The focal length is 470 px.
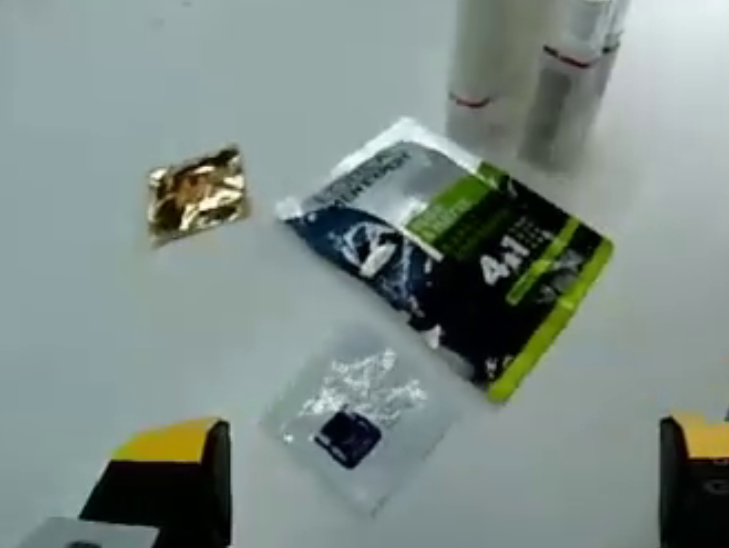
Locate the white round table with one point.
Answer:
(76,145)

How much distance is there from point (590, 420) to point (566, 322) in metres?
0.052

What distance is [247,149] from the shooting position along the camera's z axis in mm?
294

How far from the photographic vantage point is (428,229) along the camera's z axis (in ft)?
0.815

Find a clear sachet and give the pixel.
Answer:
(360, 413)

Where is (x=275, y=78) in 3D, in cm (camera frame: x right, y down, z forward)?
(-7.2, -14.8, 33.8)

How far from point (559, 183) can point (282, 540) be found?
0.250m

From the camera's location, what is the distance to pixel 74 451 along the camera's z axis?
0.614 ft

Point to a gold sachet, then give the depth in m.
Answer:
(200, 194), 0.274 m

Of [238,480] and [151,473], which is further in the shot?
[238,480]

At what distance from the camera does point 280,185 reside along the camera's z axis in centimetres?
27.4

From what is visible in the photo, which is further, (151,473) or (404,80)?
(404,80)

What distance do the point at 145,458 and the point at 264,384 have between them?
0.379ft

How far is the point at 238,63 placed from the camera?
35.5cm

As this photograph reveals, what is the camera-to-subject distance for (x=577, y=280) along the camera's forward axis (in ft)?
0.754

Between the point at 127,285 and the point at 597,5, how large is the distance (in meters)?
0.288

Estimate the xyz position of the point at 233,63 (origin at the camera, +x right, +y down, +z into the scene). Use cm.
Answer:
(-11.5, -17.2, 35.5)

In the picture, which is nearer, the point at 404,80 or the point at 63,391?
the point at 63,391

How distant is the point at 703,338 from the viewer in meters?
0.207

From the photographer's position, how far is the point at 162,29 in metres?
0.404
